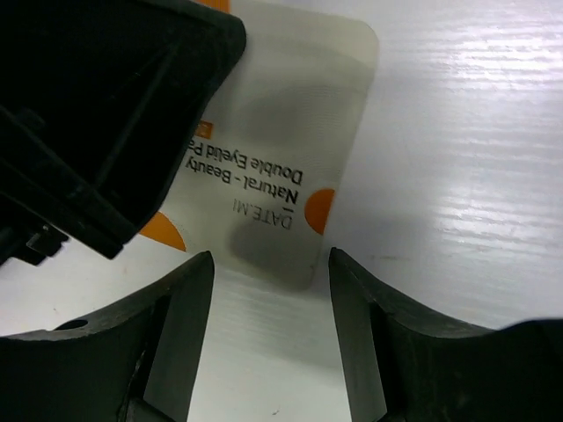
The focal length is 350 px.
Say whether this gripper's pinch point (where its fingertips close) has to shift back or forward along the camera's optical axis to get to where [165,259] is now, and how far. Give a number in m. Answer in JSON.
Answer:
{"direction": "forward", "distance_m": 0.031}

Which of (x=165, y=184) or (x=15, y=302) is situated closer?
(x=165, y=184)

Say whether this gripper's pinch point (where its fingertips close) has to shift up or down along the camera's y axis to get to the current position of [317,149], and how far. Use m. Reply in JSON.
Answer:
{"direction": "up", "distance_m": 0.045}

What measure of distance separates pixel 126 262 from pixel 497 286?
177 millimetres

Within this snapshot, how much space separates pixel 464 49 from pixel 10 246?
0.467ft

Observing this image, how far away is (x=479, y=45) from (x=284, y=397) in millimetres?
179

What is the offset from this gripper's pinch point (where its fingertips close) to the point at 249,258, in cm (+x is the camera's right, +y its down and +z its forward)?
(-1.1, 0.2, 1.4)

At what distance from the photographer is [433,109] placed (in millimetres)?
122

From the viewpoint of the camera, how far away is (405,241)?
0.138 m

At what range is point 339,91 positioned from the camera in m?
0.130

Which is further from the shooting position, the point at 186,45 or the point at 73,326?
the point at 186,45

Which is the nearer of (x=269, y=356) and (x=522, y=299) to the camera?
(x=522, y=299)

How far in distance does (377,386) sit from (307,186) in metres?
0.084

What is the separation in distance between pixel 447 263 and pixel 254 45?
114 mm

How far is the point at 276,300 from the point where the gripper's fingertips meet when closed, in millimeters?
27

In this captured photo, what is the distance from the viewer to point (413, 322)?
75mm

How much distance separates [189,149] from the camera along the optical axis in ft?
0.511

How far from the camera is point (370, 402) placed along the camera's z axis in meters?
0.084

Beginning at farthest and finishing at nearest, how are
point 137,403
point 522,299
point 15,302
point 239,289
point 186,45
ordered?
point 15,302, point 239,289, point 522,299, point 186,45, point 137,403

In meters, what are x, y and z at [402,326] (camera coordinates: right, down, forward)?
(0.024, 0.023, 0.069)

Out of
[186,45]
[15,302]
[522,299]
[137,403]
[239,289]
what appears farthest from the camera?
[15,302]

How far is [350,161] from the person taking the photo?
13.6 cm

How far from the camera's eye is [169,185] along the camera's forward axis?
4.12 inches

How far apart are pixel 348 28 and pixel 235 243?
0.100 meters

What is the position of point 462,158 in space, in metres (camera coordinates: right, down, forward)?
(0.064, -0.020, 0.124)

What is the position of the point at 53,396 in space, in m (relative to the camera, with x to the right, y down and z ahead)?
(-0.035, 0.028, 0.052)

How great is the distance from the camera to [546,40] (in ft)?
0.351
